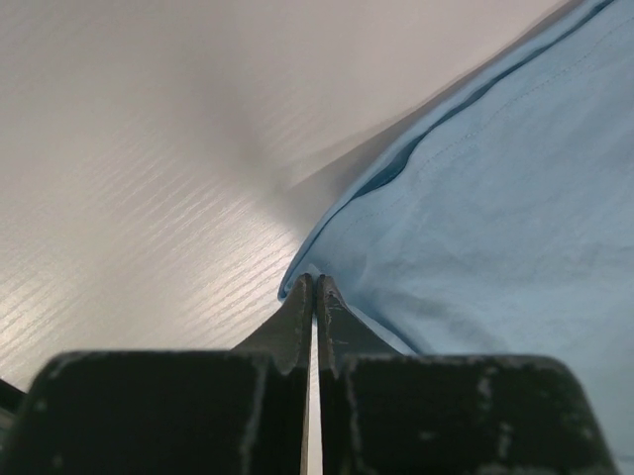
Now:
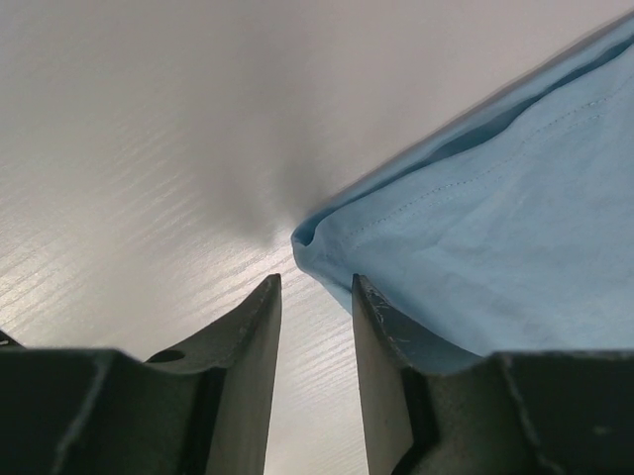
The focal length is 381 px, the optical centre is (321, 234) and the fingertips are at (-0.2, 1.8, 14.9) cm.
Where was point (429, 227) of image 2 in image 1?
[353, 250]
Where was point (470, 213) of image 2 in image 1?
[384, 235]
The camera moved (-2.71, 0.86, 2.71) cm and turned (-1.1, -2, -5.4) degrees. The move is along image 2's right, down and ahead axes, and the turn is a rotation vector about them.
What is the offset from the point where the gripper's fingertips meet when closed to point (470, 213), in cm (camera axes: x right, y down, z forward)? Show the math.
In image 1: (384, 235)
Lens distortion: small
With the camera's turn undone = (384, 235) rotated by (1.1, 2, 5.4) degrees = (398, 234)
Disparity in x = 398 - 470 = -72 px
Pixels from centre = 398 - 321 = 77 px
Depth = (focal length * move right - pixels from centre * move ahead) / disparity = (381 * (-2.71) - 77 * 2.71) / (-72) = (-1032.51 - 208.67) / (-72) = -1241.18 / (-72) = 17.2 cm
Right of the camera = (x - centre x) * depth / focal length = (470 - 321) * 17.2 / 381 = 6.7 cm
Down from the camera = (y - centre y) * depth / focal length = (213 - 234) * 17.2 / 381 = -0.9 cm
From the fingertips = (right, down, depth) - fingertips = (6.7, -0.9, 17.2) - (-0.2, 1.8, 14.9) = (6.9, -2.7, 2.3) cm
Would the fingertips close on that exact spot? no
